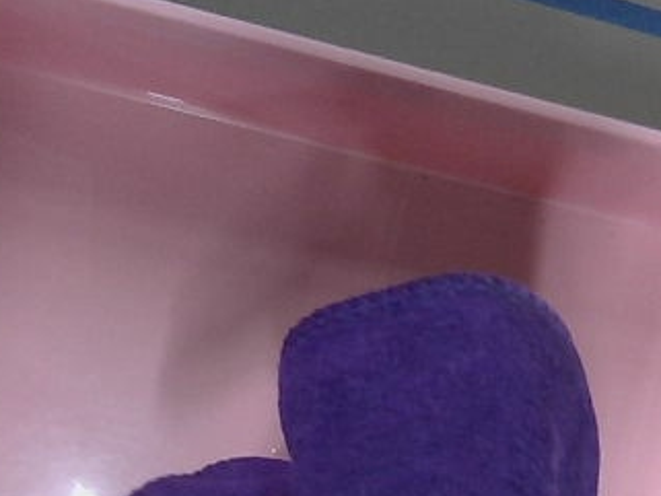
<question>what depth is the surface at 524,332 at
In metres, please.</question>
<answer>Roughly 0.182 m from the viewpoint.</answer>
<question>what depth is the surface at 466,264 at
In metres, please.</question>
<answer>Roughly 0.357 m from the viewpoint.</answer>
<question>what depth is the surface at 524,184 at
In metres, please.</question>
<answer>Roughly 0.348 m from the viewpoint.</answer>
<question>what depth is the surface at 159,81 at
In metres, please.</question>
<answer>Roughly 0.321 m from the viewpoint.</answer>
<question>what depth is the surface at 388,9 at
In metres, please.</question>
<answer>Roughly 0.357 m from the viewpoint.</answer>
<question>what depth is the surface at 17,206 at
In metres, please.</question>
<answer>Roughly 0.336 m from the viewpoint.</answer>
